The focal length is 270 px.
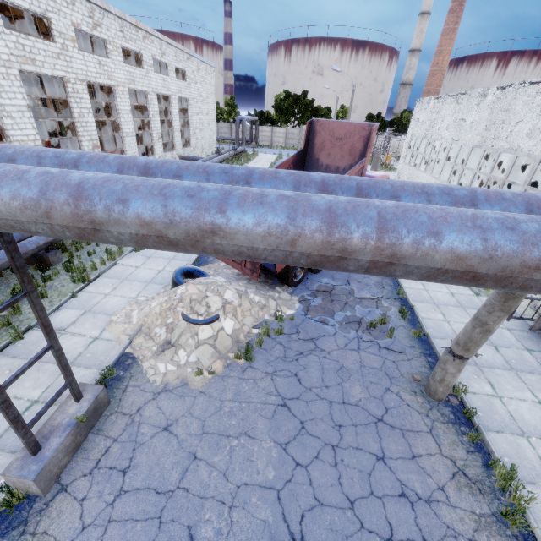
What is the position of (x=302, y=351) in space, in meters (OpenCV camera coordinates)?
(0.92, 2.35, 7.88)

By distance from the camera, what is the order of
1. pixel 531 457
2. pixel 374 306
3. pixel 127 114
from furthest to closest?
1. pixel 127 114
2. pixel 374 306
3. pixel 531 457

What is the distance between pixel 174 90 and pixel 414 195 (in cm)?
3261

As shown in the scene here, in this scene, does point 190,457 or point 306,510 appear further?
point 190,457

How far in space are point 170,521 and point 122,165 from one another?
548 centimetres

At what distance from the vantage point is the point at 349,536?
14.6 feet

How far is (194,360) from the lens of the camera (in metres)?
7.25

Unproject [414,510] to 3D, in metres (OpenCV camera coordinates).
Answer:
(2.55, 4.25, 4.79)

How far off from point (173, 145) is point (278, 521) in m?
32.2

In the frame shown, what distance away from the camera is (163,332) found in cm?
782

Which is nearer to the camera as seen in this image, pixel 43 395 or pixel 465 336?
pixel 465 336

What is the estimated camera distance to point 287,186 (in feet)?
8.96

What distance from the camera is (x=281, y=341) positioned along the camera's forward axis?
817cm

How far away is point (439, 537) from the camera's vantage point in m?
4.50

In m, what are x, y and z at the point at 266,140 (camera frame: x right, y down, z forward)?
(-0.81, -27.52, 57.38)

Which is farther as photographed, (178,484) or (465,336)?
(465,336)

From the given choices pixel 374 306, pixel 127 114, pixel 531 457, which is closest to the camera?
pixel 531 457

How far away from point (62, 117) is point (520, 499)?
48754 mm

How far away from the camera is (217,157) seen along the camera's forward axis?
30594 mm

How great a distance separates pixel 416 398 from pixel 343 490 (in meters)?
3.03

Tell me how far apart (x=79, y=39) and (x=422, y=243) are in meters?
38.2

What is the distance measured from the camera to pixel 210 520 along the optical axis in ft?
14.7

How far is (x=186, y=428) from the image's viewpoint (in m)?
5.75
